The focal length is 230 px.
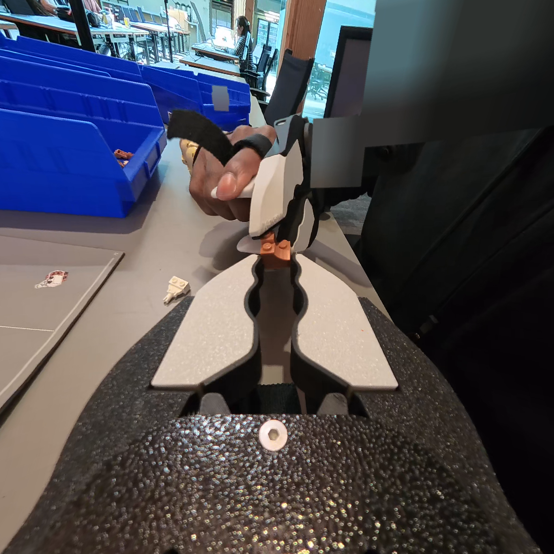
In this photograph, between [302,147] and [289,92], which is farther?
[289,92]

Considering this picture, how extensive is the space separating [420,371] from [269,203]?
103 millimetres

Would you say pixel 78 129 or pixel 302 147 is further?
pixel 78 129

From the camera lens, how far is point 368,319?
84mm

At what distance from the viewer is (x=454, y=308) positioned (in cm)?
19.1

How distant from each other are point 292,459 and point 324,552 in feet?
0.041

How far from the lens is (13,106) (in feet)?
1.087

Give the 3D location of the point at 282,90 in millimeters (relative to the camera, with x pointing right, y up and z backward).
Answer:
(25, 772, -964)

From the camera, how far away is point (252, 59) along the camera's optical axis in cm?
385.5

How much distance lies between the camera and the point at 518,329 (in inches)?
6.06

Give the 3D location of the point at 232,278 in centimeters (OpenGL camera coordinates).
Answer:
(-2.0, 0.0, -10.5)

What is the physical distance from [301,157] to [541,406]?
228 mm

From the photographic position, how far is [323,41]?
12.114 ft

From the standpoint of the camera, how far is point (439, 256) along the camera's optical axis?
0.689 feet

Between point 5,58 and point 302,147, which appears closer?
point 302,147

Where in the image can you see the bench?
(149, 240)

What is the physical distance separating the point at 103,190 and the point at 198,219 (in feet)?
0.333

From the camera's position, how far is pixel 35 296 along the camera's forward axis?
0.186 m
